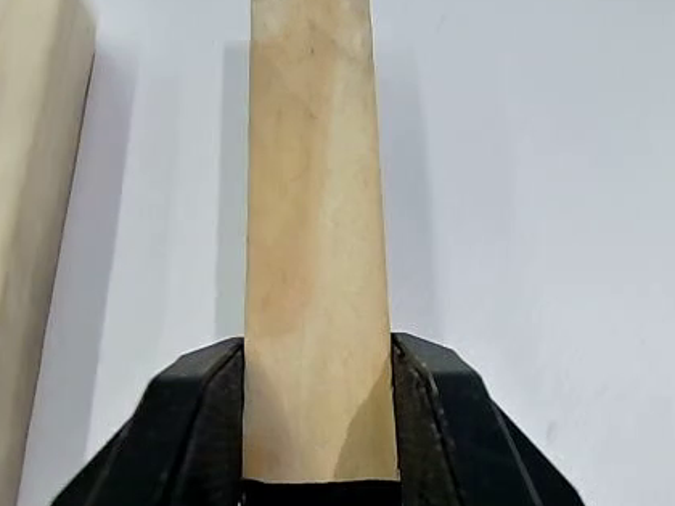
How far is the thin stick located at (317, 153) from where the picture was taken?
(A) 115 millimetres
(B) 56 millimetres
Answer: (A)
At what distance from the camera does the point at (198, 171) appear?
(A) 305 millimetres
(B) 147 millimetres
(C) 34 millimetres
(D) 71 millimetres
Answer: (B)
What distance separates the point at (204, 243) from the camera?
(A) 137 millimetres
(B) 66 millimetres
(C) 284 millimetres
Answer: (A)
What distance separates the point at (499, 246) from the camera?
(A) 140 millimetres
(B) 24 millimetres
(C) 43 millimetres
(D) 77 millimetres
Answer: (A)
Which is nearer to us in this shot, the point at (492, 227) or the point at (198, 66)?
(A) the point at (198, 66)
(B) the point at (492, 227)
Answer: (B)
